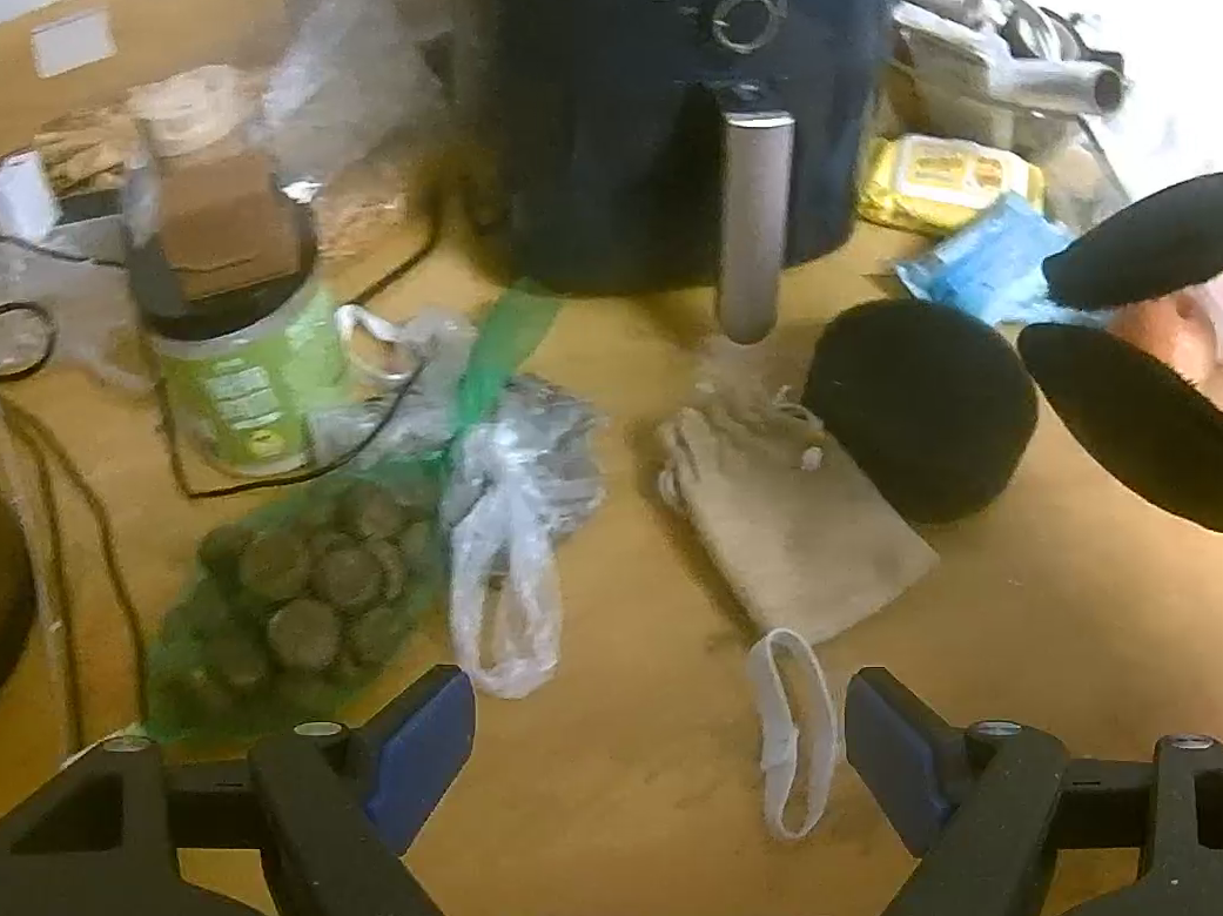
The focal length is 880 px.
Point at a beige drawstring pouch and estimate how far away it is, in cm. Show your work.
Position in the image: (797, 524)
Opposite edges: (690, 400), (868, 618)
Size in pixels = √((868 - 690)² + (618 - 400)²) = 281 px
Actual size ≈ 13.8 cm
Depth = focal length × actual size / size in pixels = 880 × 13.8 / 281 = 43.2 cm
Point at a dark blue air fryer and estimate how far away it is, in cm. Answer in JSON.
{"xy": [691, 54], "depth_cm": 37.5}
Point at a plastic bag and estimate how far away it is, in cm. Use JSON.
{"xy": [518, 511], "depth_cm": 38.2}
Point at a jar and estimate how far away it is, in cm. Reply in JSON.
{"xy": [247, 358], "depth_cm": 35.4}
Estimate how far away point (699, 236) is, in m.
0.469
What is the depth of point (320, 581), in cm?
33.2
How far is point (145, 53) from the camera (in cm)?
57.0
